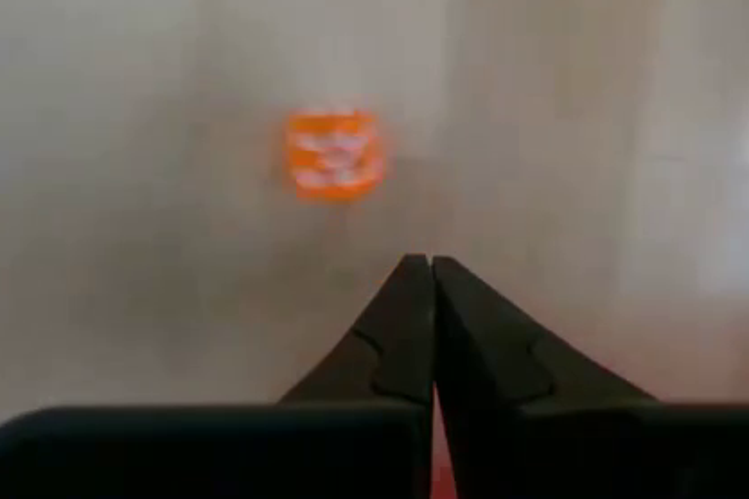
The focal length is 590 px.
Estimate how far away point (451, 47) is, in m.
0.114
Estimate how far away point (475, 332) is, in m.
0.075
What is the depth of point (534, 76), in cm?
12.1
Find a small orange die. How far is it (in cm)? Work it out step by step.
Pixel: (331, 157)
Edge pixels: (284, 155), (385, 155)
Apparent size = 385 − 284 = 101 px
Physical size ≈ 1.9 cm
Distance = focal length × physical size / apparent size = 590 × 1.9 / 101 = 11.1 cm
